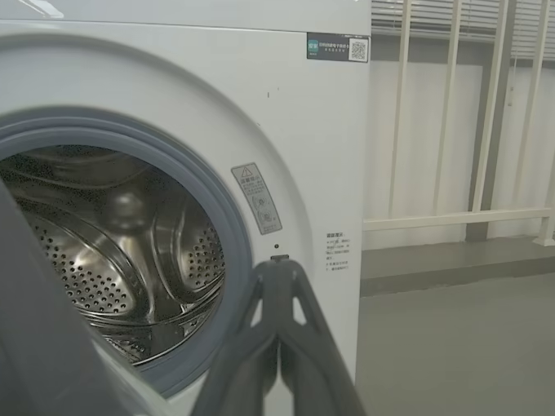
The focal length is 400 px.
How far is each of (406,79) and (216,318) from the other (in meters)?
1.050

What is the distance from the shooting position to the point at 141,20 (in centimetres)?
34.5

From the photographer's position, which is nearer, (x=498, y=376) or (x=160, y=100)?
(x=160, y=100)

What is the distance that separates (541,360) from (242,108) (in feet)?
3.301

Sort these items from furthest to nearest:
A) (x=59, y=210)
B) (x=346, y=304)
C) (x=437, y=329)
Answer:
(x=437, y=329) → (x=59, y=210) → (x=346, y=304)

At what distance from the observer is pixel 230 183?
1.318 feet

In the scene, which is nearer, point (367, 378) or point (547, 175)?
point (367, 378)

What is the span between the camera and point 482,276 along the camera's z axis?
139.1cm

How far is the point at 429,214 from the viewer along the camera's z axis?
4.617 ft

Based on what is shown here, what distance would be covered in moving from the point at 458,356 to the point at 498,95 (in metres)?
0.863

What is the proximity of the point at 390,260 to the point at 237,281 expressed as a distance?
109.6 cm

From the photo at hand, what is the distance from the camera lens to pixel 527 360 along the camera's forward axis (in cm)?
96.5

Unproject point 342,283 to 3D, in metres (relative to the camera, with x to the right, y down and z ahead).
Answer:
(0.072, 0.085, 0.449)

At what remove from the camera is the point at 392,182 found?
132.7cm

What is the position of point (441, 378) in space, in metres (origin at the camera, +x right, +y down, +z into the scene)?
(0.372, 0.390, 0.910)

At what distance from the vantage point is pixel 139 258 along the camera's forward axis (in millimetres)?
637

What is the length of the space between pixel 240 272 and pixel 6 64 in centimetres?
27.4

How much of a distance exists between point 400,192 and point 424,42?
488 mm

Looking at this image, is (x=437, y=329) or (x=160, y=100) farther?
(x=437, y=329)

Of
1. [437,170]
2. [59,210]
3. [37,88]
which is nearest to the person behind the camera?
[37,88]

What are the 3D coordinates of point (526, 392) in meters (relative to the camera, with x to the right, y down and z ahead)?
(0.540, 0.402, 0.855)

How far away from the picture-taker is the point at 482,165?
1.393 metres

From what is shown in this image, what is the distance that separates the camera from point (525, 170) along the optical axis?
4.632ft
